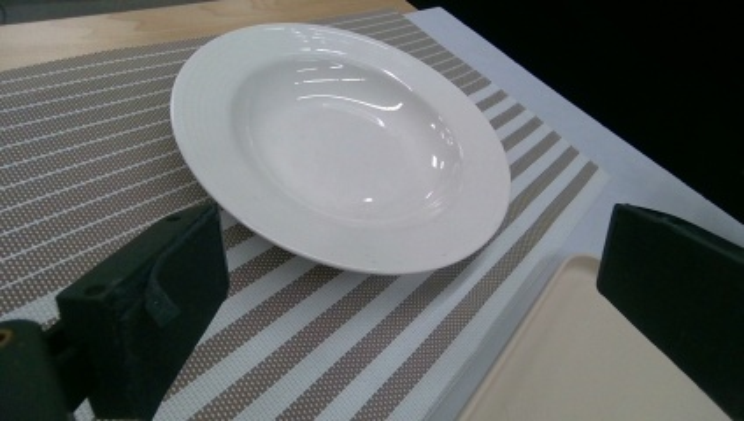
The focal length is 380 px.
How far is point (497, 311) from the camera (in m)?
0.230
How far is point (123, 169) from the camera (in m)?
0.209
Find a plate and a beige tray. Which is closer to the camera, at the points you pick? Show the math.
Plate: pixel (339, 146), depth ≈ 26.7 cm
Beige tray: pixel (579, 369), depth ≈ 22.0 cm
Depths: 22.0 < 26.7
Answer: beige tray
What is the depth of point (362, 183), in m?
0.253
